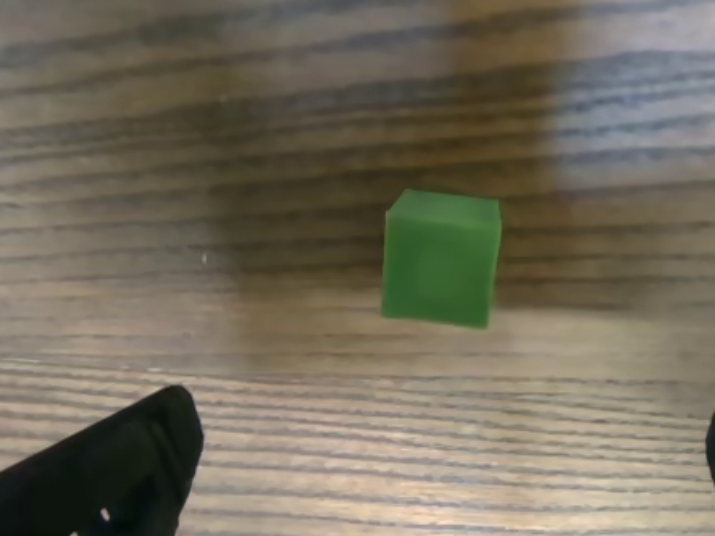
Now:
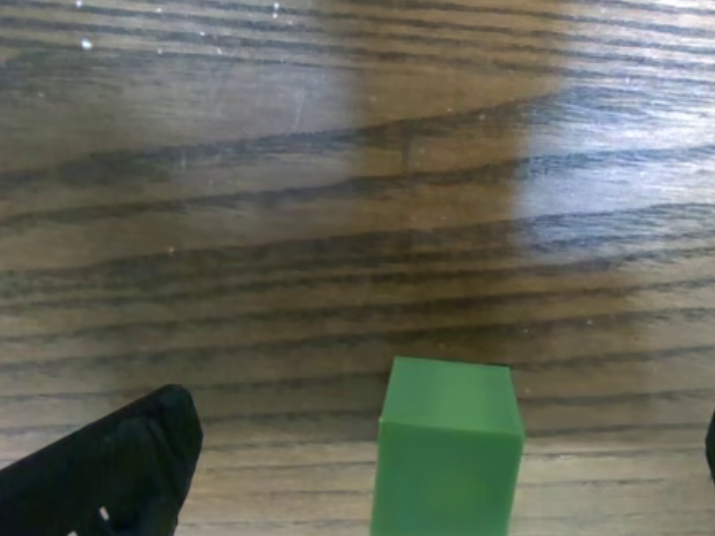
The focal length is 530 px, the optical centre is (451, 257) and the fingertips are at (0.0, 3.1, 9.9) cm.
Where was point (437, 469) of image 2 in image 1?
[431, 257]
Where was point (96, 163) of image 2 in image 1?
[165, 25]
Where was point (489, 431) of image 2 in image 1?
[472, 228]
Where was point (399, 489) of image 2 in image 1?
[402, 274]
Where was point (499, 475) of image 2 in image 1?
[479, 264]
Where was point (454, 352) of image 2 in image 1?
[453, 186]
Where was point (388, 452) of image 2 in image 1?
[393, 243]
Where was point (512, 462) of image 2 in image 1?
[489, 253]
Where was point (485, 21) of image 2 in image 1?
out of view
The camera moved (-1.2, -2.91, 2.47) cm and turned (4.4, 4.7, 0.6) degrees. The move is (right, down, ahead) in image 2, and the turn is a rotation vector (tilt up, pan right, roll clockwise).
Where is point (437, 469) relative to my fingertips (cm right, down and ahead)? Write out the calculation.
In image 1: (431, 257)
Lens distortion: small
Corrected for the turn = (431, 257) rotated by (-4.4, -4.7, -0.6) degrees = (387, 298)
Shift in y = 298 - 469 = -171 px
Pixels from centre = 298 - 257 = 41 px
Depth = (focal length * move down - pixels from centre * move ahead) / shift = (530 * (-2.91) - 41 * 2.47) / (-171) = (-1542.3 - 101.27) / (-171) = -1643.57 / (-171) = 9.6 cm
Right of the camera = (x - centre x) * depth / focal length = (437 - 451) * 9.6 / 530 = -0.3 cm
Down from the camera = (y - centre y) * depth / focal length = (469 - 257) * 9.6 / 530 = 3.8 cm
From the fingertips = (right, down, depth) - fingertips = (-0.3, 3.8, 9.6) - (0.0, 3.1, 9.9) = (-0.3, 0.7, -0.3) cm
Is that point where the fingertips would close? yes
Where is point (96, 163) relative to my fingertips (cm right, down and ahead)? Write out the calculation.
In image 1: (165, 25)
Lens distortion: small
Corrected for the turn = (165, 25) rotated by (-4.4, -4.7, -0.6) degrees = (114, 65)
Shift in y = 65 - 163 = -98 px
Pixels from centre = 65 - 257 = -192 px
Depth = (focal length * move down - pixels from centre * move ahead) / shift = (530 * (-2.91) - (-192) * 2.47) / (-98) = (-1542.3 - (-474.24)) / (-98) = -1068.06 / (-98) = 10.9 cm
Right of the camera = (x - centre x) * depth / focal length = (96 - 451) * 10.9 / 530 = -7.3 cm
Down from the camera = (y - centre y) * depth / focal length = (163 - 257) * 10.9 / 530 = -1.9 cm
From the fingertips = (right, down, depth) - fingertips = (-7.3, -1.9, 10.9) - (0.0, 3.1, 9.9) = (-7.3, -5.0, 1.0) cm
Is that point where the fingertips would close? no
